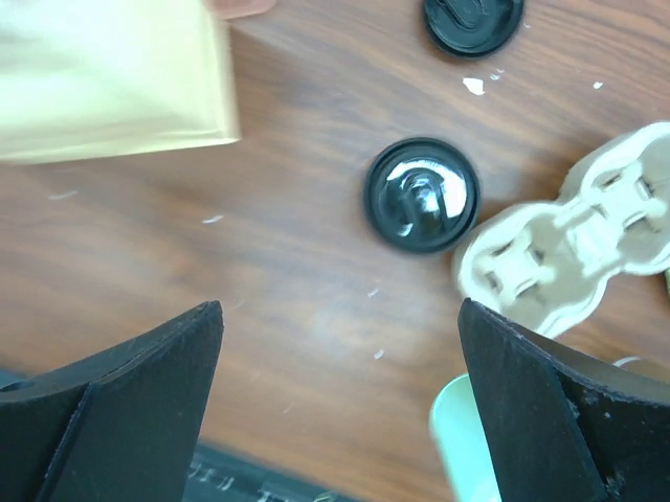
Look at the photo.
Which has the larger distance to the camera, the spot at <150, 255> or the spot at <501, 221>?
The spot at <150, 255>
Which has the larger distance to the camera, the spot at <191, 386> or the spot at <440, 105>?
The spot at <440, 105>
what depth is the spot at <416, 306> at
41.4 cm
The spot at <492, 183>: less than 80 cm from camera?
Yes
